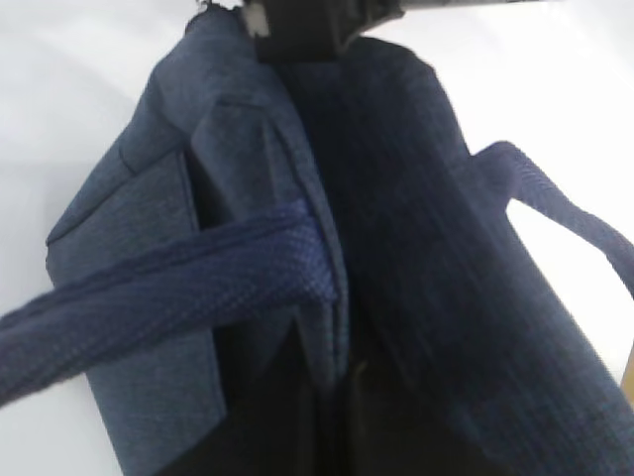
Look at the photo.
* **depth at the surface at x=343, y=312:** 9.4 centimetres
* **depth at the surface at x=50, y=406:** 24.2 centimetres
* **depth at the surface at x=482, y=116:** 38.9 centimetres
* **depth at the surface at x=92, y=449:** 24.4 centimetres
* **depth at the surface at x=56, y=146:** 24.2 centimetres
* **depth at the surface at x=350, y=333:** 10.2 centimetres
